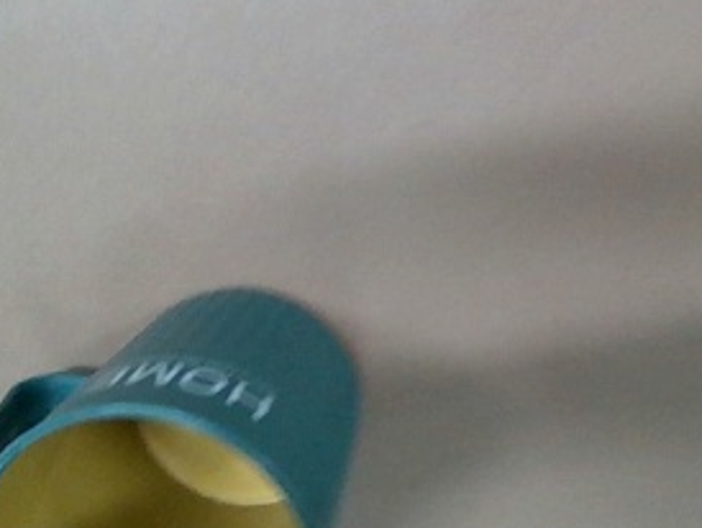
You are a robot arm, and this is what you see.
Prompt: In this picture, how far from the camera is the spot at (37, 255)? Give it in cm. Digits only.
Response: 31.7

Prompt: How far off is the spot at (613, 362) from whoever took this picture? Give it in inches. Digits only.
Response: 11.9

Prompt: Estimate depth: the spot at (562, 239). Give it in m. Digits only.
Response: 0.293

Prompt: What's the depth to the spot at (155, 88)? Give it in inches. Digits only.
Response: 11.7

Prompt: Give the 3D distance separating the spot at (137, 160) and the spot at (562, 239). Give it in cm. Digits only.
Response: 13.0

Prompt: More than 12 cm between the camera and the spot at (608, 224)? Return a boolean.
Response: True

